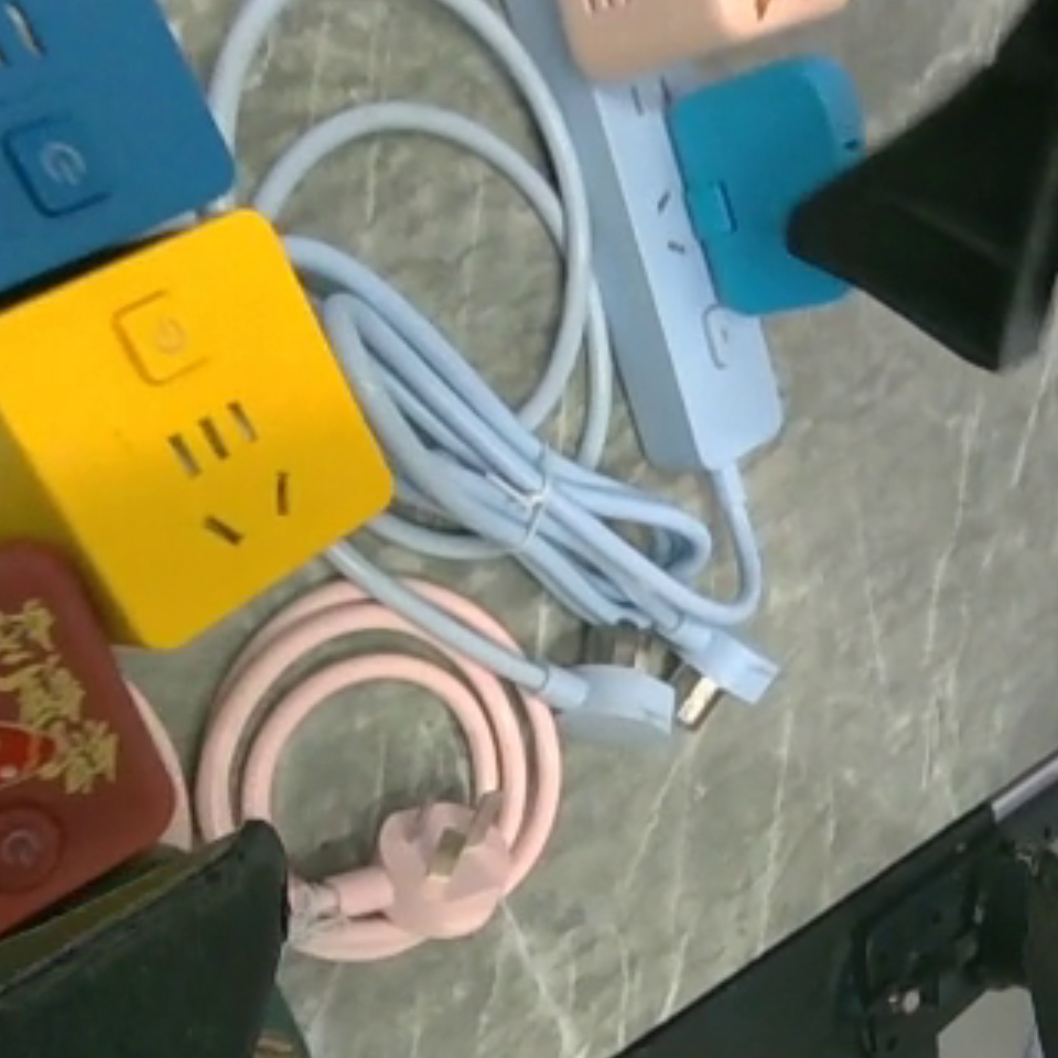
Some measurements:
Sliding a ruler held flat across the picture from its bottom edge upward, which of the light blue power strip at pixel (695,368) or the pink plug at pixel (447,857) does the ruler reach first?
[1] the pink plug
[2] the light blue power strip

1

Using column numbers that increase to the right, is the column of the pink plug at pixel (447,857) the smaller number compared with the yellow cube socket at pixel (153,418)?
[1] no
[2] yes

1

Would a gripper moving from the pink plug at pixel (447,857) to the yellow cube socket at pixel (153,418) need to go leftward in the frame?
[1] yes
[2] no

1

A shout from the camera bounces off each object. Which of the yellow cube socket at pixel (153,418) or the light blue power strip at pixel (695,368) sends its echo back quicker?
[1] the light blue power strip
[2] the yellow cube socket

2

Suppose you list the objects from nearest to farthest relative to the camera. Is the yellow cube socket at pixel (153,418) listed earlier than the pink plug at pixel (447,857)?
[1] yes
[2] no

1

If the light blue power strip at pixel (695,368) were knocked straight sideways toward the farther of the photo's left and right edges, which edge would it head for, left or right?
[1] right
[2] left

2

